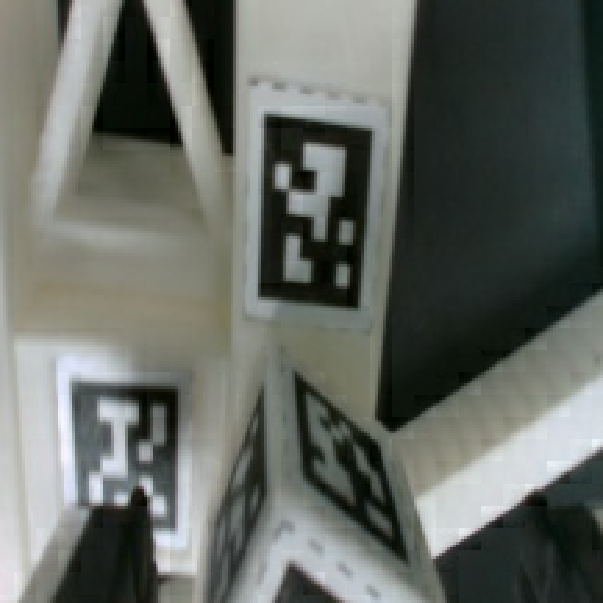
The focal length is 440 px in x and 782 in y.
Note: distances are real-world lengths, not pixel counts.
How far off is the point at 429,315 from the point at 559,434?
60mm

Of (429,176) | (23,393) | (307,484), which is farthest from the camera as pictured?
(429,176)

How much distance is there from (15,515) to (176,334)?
0.126 ft

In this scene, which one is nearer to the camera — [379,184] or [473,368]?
[379,184]

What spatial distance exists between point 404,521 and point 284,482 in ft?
0.083

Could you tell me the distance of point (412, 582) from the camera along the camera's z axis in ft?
0.216

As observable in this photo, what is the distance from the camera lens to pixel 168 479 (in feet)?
0.299

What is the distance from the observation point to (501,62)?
0.576 feet

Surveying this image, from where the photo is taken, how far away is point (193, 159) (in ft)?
0.282

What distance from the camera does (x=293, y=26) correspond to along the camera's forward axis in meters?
0.074

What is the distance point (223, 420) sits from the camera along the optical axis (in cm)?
8.9

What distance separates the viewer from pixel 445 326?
199mm

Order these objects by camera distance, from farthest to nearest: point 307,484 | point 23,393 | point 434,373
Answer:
point 434,373
point 23,393
point 307,484

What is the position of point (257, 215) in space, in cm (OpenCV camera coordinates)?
(-0.8, -0.9, 8.1)

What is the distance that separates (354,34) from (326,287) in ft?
0.087

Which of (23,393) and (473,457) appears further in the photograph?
(473,457)

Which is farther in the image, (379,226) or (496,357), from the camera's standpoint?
(496,357)

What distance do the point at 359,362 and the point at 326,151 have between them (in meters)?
0.025

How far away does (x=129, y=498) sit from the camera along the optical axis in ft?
0.300

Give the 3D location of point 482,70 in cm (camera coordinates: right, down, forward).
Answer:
(7.2, -5.2, 17.6)

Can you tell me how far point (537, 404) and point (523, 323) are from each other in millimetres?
25

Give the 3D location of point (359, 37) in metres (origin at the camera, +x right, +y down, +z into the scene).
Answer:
(0.010, -0.026, 0.075)

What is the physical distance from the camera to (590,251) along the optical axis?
0.198m
